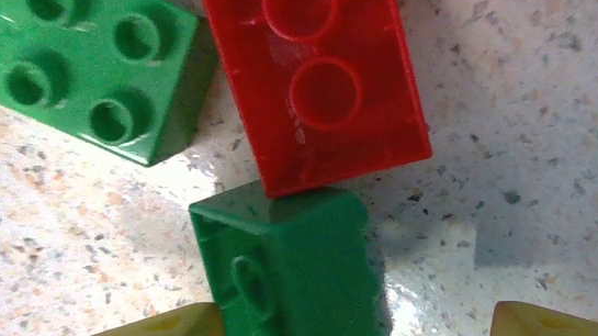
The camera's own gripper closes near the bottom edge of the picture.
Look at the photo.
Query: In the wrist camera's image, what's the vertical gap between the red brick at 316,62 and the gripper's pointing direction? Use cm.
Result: 5.5 cm up
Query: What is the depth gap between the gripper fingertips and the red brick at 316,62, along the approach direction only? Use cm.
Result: 0.7 cm
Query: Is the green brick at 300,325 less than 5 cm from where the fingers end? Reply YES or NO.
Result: YES
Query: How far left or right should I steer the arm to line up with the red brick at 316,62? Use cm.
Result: 0.7 cm left
